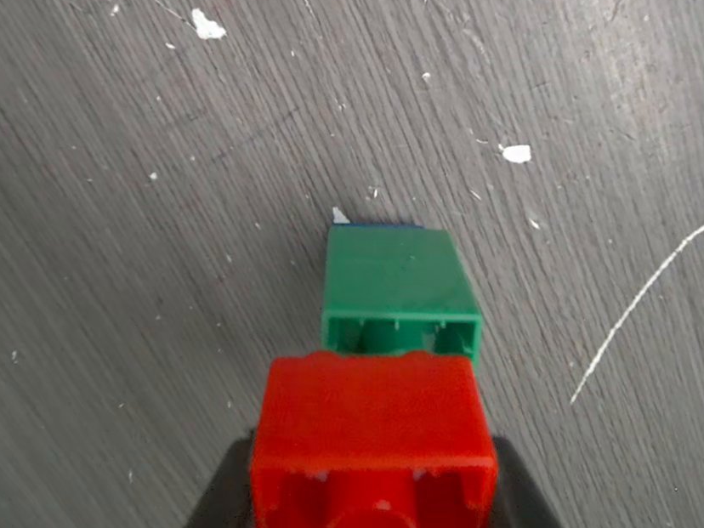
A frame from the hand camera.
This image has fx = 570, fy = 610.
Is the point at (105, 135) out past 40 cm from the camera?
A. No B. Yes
A
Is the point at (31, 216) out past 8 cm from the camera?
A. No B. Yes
B
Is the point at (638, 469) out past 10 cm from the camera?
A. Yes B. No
A
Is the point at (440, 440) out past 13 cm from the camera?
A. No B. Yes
A
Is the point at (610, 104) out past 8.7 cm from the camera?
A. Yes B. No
A
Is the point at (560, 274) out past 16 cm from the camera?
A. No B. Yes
B
